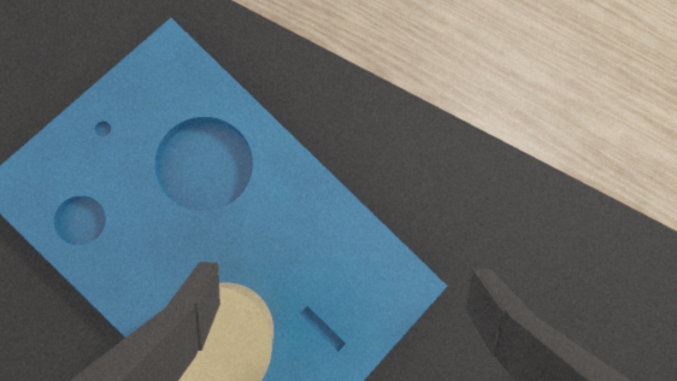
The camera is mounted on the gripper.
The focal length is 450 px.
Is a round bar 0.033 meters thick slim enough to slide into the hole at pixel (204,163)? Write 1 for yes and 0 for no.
1

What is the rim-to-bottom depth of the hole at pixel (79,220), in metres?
0.007

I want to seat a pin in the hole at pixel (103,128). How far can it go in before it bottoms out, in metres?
0.004

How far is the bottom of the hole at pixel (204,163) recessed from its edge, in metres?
0.010

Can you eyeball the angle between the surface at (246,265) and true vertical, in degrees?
90

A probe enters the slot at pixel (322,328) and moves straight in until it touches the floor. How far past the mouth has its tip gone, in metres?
0.004

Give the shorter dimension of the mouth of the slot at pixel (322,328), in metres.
0.006

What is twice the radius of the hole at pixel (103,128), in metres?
0.009

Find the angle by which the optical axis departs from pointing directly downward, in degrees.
12

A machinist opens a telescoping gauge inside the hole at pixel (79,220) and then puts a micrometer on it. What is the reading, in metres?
0.026

